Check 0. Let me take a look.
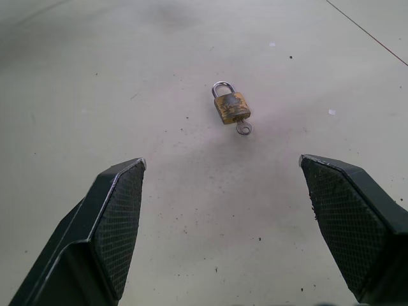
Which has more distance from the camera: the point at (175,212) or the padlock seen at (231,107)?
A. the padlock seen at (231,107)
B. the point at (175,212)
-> A.
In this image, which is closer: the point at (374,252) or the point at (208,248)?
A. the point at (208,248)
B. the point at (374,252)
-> B.
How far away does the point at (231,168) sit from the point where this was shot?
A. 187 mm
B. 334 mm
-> A.
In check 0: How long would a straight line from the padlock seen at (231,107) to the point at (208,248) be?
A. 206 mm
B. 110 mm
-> B.
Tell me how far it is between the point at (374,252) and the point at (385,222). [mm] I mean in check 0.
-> 8 mm
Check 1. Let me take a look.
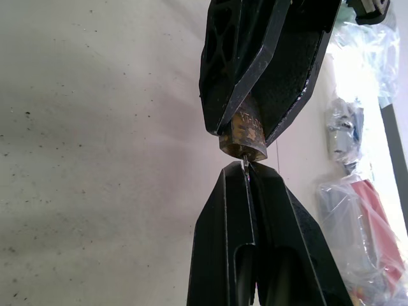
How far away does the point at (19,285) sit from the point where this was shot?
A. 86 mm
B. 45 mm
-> A.
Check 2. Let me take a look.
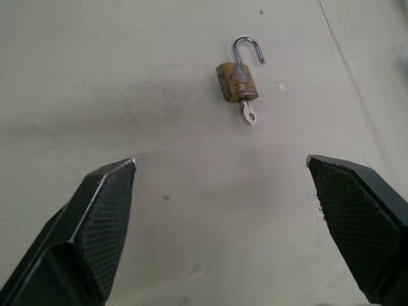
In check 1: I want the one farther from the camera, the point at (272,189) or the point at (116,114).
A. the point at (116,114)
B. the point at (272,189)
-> A.
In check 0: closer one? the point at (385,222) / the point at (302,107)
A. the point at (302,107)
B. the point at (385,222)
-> B.
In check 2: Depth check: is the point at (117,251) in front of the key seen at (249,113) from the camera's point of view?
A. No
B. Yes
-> B.
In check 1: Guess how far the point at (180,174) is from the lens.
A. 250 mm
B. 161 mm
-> B.
